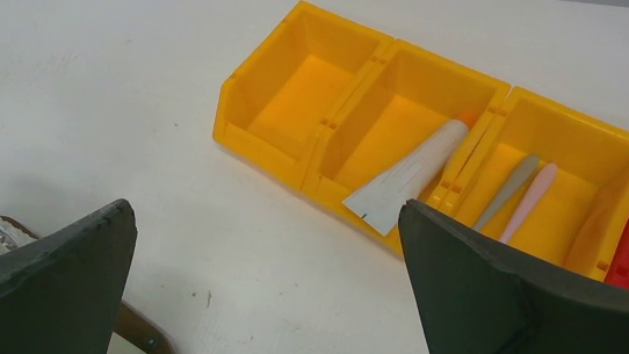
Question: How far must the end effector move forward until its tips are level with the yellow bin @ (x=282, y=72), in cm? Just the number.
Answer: 33.2

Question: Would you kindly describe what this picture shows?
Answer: A gripper's dark fingers reach over a pale tabletop where a row of yellow bins stands, some of them holding slender items, with part of a red object at the right edge.

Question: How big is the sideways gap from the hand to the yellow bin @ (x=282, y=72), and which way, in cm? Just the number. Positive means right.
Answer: 1.3

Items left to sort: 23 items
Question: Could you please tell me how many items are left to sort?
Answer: There are 23 items left to sort.

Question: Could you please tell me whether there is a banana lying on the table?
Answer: No, there is no banana on the table.

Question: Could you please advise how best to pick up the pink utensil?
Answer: Grip it gently by its upper end.

